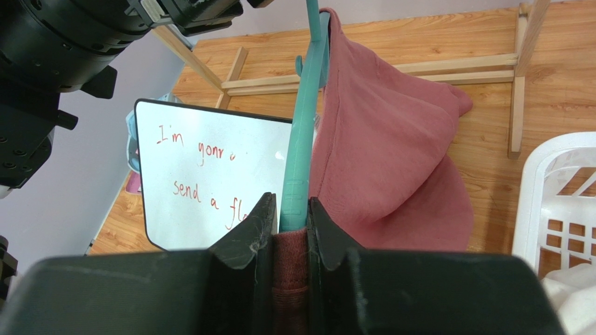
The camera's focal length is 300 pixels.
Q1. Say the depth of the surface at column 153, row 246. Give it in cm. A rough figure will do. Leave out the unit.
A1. 66

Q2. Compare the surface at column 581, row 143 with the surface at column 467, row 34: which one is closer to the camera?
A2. surface at column 581, row 143

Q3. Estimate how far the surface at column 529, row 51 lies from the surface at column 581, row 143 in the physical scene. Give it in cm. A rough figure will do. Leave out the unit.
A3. 19

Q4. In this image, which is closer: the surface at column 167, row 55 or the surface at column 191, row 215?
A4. surface at column 191, row 215

